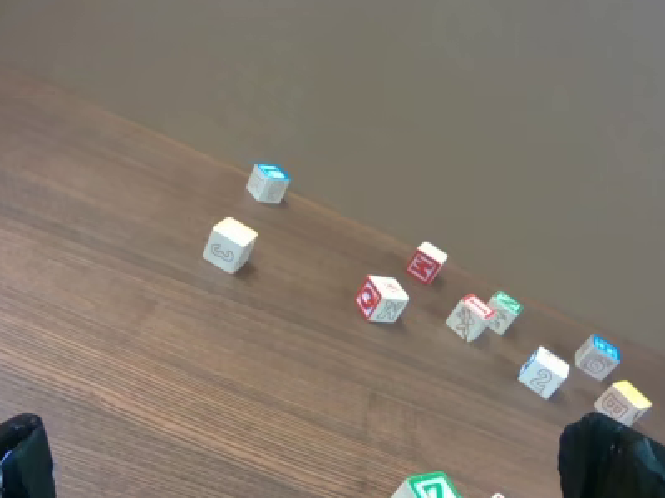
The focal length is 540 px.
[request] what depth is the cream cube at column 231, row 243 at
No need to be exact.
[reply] 0.43 m.
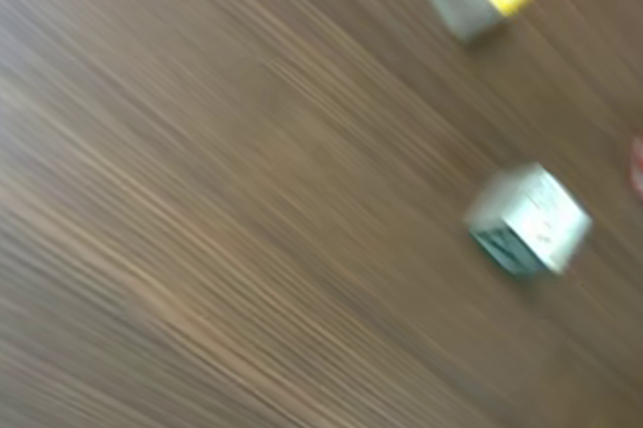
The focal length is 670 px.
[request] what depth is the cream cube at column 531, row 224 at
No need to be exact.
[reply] 0.26 m.
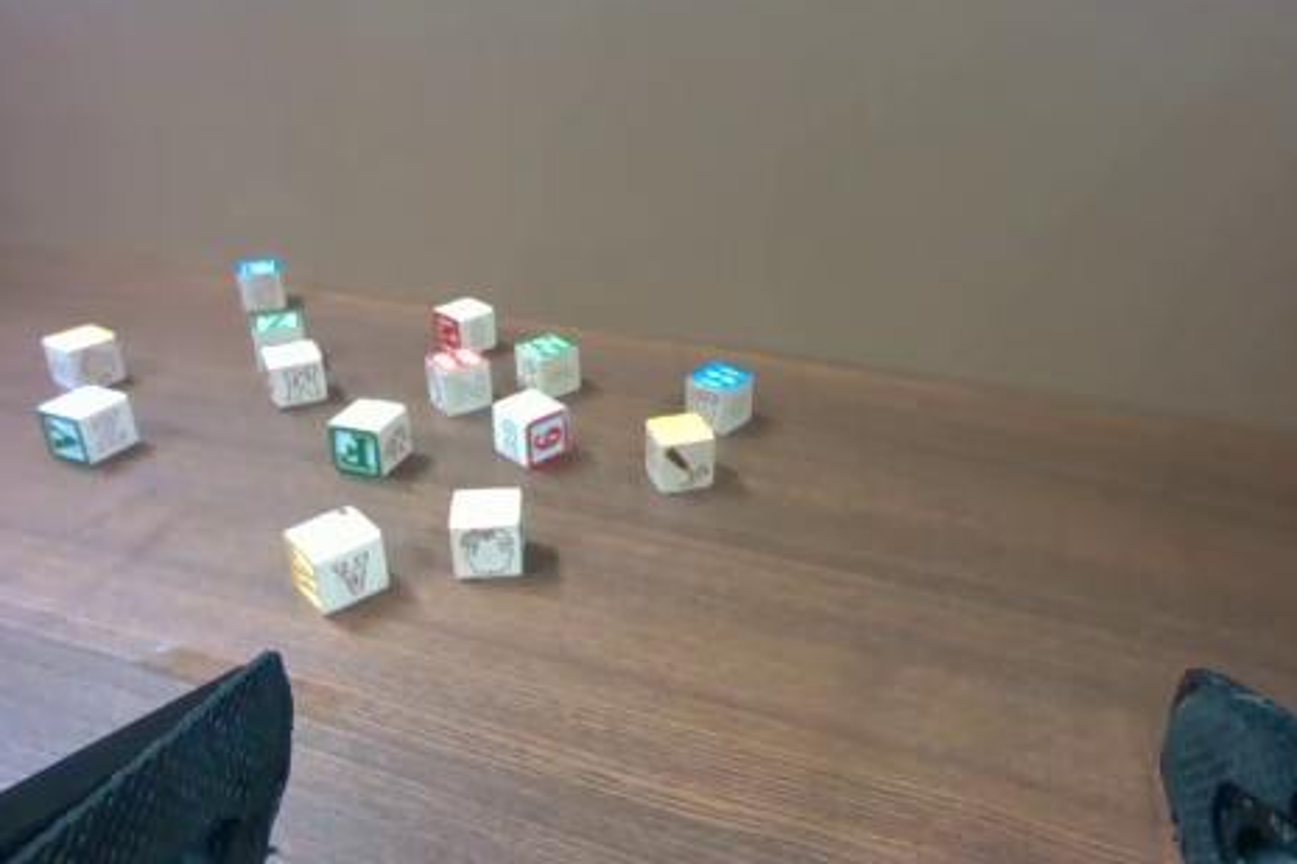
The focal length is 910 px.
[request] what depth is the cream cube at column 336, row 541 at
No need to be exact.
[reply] 0.38 m.
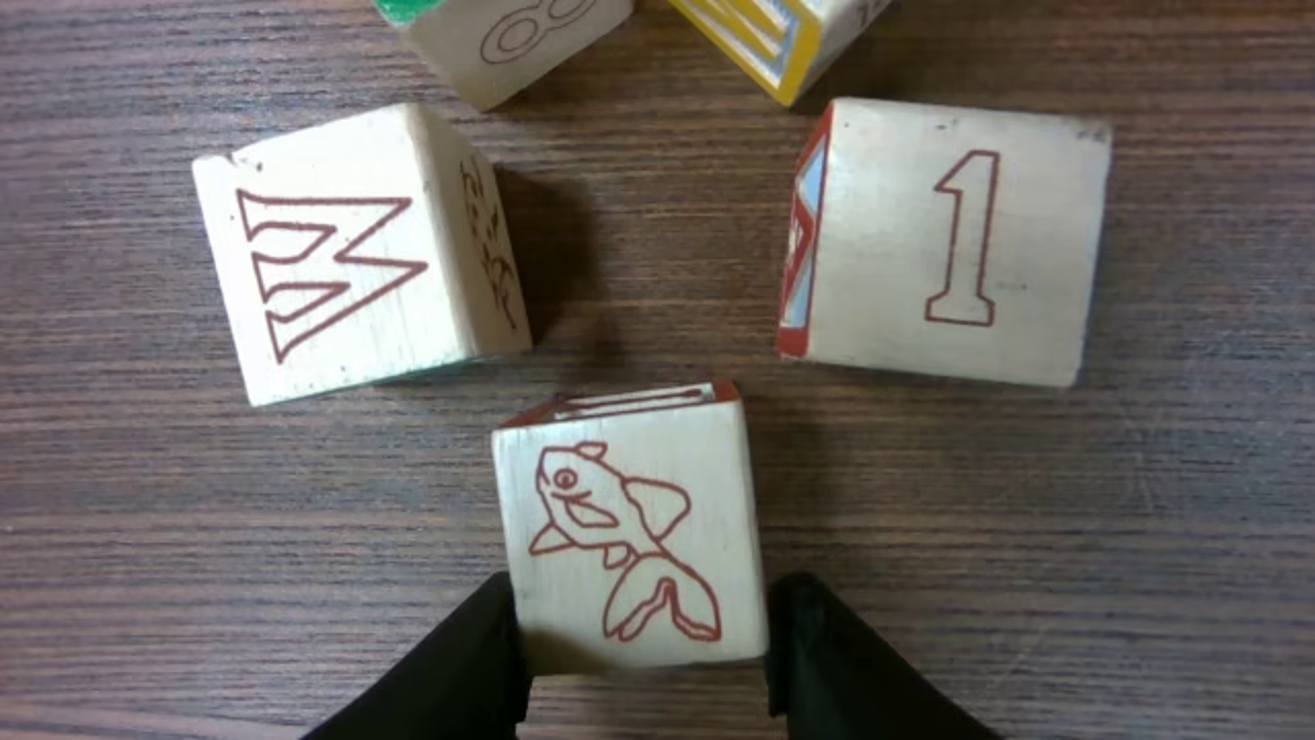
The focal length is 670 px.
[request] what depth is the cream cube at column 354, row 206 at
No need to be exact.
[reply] 0.08 m.
